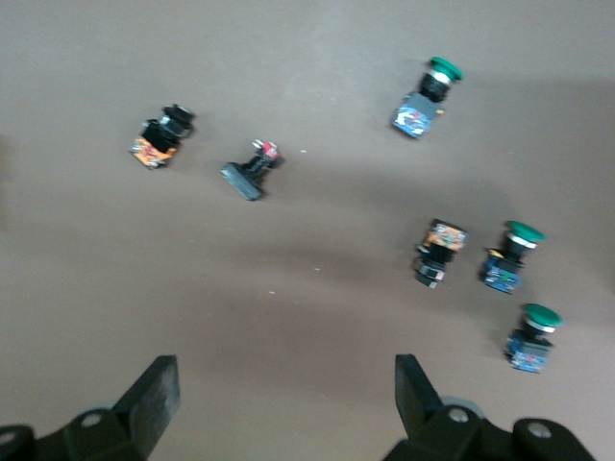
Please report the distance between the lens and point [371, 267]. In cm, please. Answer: 45.8
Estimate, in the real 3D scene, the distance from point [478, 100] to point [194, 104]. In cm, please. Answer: 31.3
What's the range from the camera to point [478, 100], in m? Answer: 0.395
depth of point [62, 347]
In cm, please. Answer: 53.5
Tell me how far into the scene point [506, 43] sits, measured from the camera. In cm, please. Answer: 37.8
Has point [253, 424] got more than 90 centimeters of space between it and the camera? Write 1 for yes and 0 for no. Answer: 0
